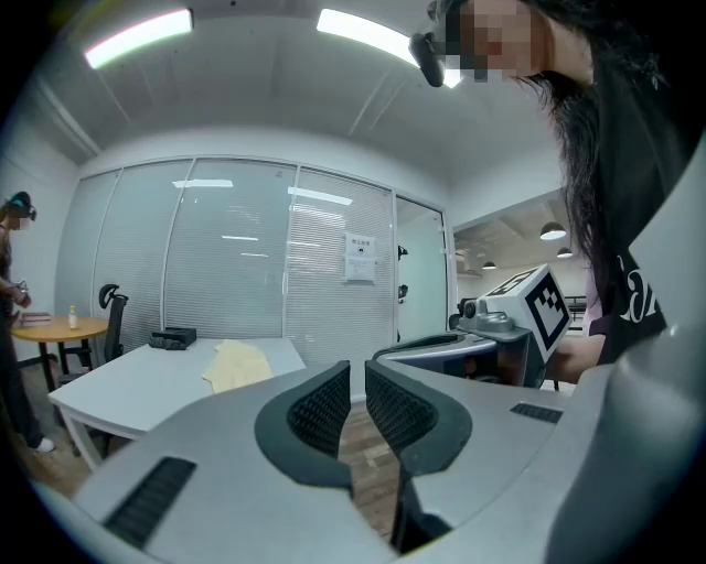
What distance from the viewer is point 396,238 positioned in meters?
1.773

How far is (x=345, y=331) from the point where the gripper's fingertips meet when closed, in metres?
1.449

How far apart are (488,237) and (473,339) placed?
174.86 inches

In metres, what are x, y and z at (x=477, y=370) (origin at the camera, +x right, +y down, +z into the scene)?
(0.106, 0.077, 0.114)

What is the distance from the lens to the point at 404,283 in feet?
5.980

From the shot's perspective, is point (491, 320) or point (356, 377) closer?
point (491, 320)

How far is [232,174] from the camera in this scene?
1.188 m

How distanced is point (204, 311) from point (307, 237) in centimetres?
107.5

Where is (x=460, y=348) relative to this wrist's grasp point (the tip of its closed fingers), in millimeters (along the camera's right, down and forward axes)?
(77, 0, 5)

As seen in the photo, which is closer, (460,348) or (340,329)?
(460,348)

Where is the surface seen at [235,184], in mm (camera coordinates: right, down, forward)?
(-1078, -892, 1203)

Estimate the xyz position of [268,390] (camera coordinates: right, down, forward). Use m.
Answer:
(-0.042, 0.054, 0.069)

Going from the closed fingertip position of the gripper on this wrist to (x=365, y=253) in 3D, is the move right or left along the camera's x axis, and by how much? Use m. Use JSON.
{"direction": "right", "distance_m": 0.110}

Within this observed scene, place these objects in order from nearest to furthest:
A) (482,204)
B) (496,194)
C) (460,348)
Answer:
1. (460,348)
2. (496,194)
3. (482,204)

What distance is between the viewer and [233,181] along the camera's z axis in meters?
1.194

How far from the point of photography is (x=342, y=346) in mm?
1474

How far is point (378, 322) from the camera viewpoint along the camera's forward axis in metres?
1.636

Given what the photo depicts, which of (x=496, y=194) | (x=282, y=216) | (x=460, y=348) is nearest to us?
(x=460, y=348)

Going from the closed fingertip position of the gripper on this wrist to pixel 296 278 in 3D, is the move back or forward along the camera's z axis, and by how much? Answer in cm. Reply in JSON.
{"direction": "forward", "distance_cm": 126.4}

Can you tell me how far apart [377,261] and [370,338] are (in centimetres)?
78.0

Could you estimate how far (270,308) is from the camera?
1275 millimetres

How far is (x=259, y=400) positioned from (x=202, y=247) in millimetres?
1625

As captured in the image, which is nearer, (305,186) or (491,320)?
(491,320)

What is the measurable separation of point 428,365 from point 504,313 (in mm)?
87

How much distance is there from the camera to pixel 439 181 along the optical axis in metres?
2.188

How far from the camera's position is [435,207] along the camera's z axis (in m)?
2.094

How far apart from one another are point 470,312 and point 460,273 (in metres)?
4.295
